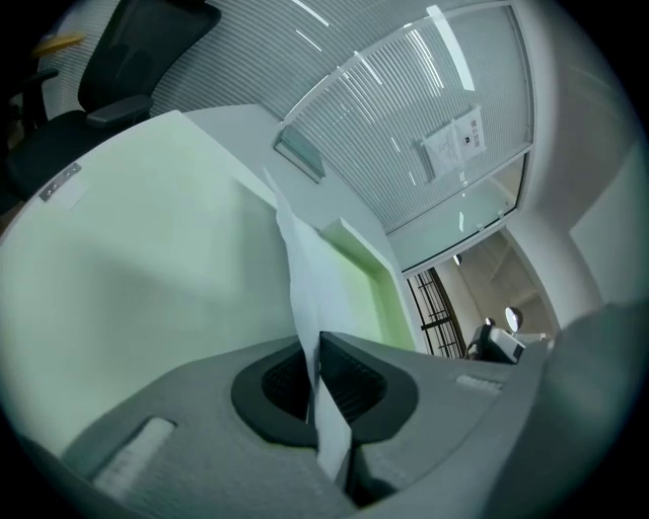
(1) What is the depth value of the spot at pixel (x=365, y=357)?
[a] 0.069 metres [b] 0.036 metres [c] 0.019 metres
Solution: a
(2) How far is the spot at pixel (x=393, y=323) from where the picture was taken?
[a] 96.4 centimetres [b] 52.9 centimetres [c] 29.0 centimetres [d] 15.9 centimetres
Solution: c
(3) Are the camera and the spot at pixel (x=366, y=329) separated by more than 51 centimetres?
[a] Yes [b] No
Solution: b
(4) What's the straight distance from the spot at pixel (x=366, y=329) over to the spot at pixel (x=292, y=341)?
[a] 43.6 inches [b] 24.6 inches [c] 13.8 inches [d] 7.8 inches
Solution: d
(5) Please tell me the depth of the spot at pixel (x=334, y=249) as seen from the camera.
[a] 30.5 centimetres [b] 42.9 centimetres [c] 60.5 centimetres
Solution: a
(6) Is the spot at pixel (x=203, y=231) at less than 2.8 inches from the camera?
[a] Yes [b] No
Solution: b
